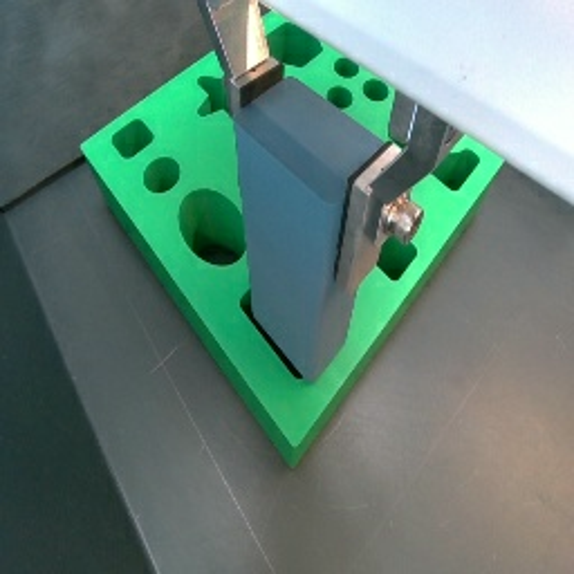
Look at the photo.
Prompt: ok so the spot at <261, 149> and the spot at <350, 335>, which one is further away from the camera in this shot
Response: The spot at <350, 335> is more distant.

Prompt: depth of the spot at <366, 39>
Report lengths in cm.
Response: Depth: 7.8 cm.

Prompt: How far would I have to move to get from the spot at <308, 353> to the spot at <52, 218> in a straight line in cm?
Response: Best guess: 25.1 cm.

Prompt: how far is it the spot at <371, 303> to the spot at <350, 335>
Report lengths in cm.
Response: Straight line: 2.1 cm.

Prompt: Is the spot at <371, 303> more remote from the camera than the spot at <52, 218>?
Response: No

Prompt: Of the spot at <523, 528> and the spot at <308, 353>, which sits deeper in the scene?
Response: The spot at <523, 528> sits farther back.

